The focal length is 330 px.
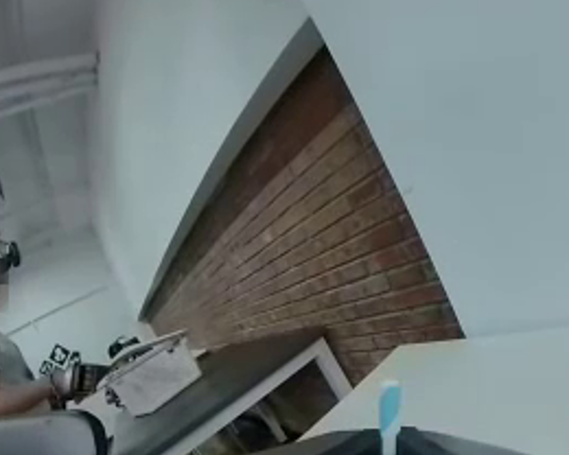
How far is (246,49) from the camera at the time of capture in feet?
2.583

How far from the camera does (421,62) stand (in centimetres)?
39.1

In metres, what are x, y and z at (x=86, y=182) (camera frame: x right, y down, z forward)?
(-2.595, -0.601, 4.321)

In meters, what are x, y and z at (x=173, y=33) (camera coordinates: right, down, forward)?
(-0.402, -0.652, 1.098)

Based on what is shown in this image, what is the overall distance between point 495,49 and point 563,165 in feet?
0.516

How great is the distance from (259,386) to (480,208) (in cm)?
84.8

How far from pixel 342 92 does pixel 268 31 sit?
0.217 meters

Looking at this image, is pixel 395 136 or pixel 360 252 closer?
pixel 395 136

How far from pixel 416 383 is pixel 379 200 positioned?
45.9 centimetres

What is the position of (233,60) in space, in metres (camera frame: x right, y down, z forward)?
(-0.147, -0.428, 0.847)

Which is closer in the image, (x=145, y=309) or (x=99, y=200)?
(x=99, y=200)

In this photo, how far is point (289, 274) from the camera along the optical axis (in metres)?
1.221

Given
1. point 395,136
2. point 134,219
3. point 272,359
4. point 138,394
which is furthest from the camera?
point 134,219

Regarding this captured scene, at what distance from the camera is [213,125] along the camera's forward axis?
40.38 inches

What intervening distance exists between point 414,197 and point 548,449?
37.0 cm

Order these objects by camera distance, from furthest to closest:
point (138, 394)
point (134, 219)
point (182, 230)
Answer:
point (134, 219)
point (182, 230)
point (138, 394)

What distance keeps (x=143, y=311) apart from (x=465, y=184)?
4.582 meters

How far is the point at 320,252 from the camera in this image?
102.7 cm

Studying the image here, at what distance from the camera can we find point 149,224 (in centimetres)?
206.6

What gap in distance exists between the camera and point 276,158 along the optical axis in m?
1.059

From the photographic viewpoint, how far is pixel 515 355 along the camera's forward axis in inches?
13.32

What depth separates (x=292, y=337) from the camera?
1.260 meters

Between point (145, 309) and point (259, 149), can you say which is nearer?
point (259, 149)
